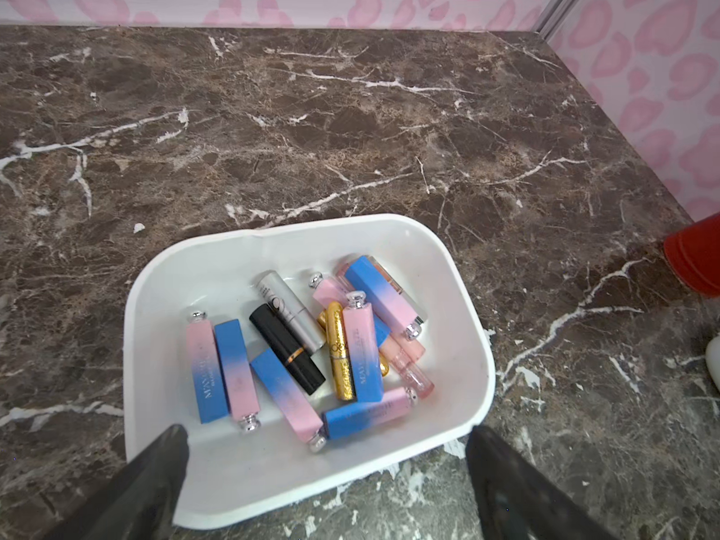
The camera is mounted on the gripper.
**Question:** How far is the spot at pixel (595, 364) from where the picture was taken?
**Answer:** 34.9 cm.

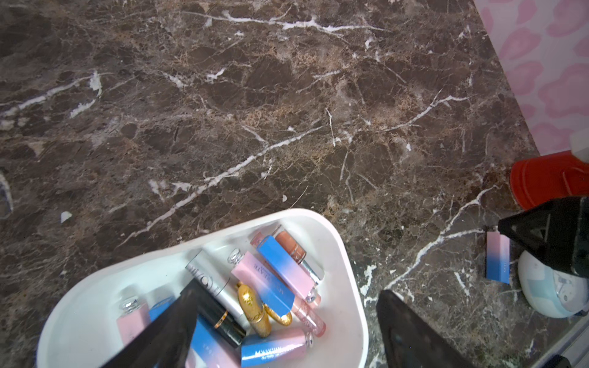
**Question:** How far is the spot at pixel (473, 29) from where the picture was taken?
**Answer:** 41.2 cm.

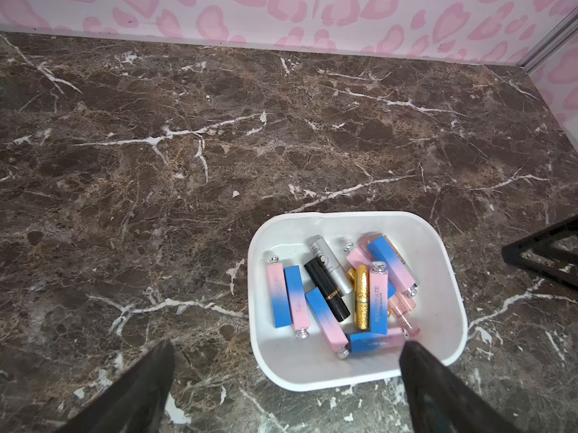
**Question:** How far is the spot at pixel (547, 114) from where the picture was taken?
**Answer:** 56.2 cm.

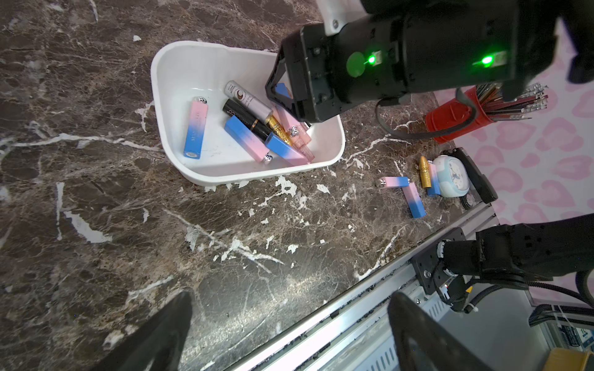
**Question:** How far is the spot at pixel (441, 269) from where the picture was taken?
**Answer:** 42.7 cm.

